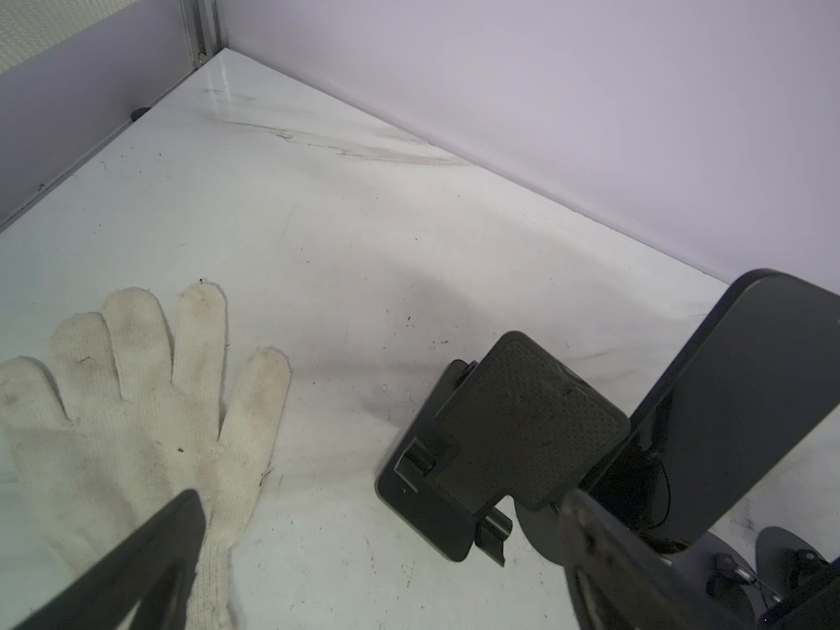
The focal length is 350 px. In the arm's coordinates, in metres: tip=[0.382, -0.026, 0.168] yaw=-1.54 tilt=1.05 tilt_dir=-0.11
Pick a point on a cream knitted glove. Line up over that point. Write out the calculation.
Cream knitted glove: pixel (108, 455)
Where the gripper would land: (329, 534)
Offset right in the image ≈ -0.130 m
Offset up in the image ≈ 0.036 m
Image right, in the arm's axes = (cos(yaw), sin(yaw)) = (cos(-1.54), sin(-1.54)) = (0.031, -1.000)
Image up, in the arm's axes = (-sin(yaw), cos(yaw)) = (1.000, 0.031)
Move = offset right × image right + offset up × image up = -0.130 × (0.031, -1.000) + 0.036 × (1.000, 0.031) = (0.032, 0.131) m
New position = tip + move = (0.382, -0.026) + (0.032, 0.131) = (0.414, 0.105) m
Distance to move = √(0.032² + 0.131²) = 0.135 m
Lined up already (within 0.02 m)? 0.135 ≥ 0.02, so no
